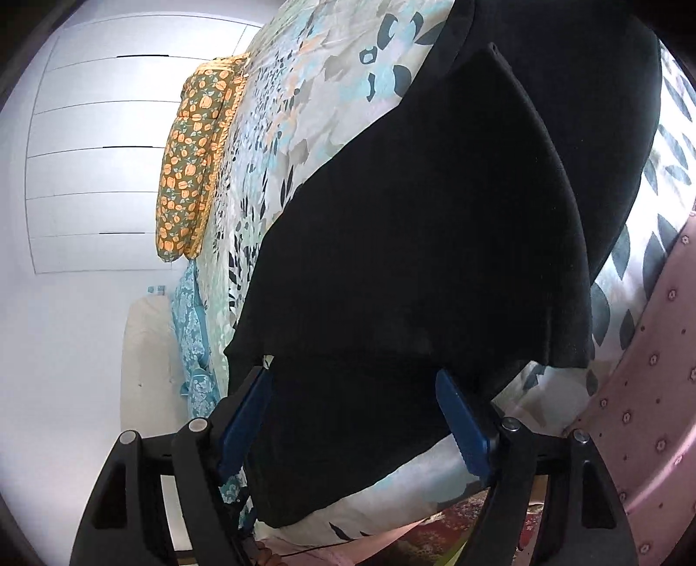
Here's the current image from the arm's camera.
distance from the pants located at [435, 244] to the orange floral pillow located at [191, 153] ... 42.7 inches.
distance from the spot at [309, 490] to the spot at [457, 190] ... 12.0 inches.
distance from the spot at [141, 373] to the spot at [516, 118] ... 65.6 inches.
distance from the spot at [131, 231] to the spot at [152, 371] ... 57.6 inches.
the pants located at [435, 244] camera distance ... 4.7 inches.
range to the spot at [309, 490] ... 9.4 inches.
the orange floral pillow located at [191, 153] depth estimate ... 31.0 inches.
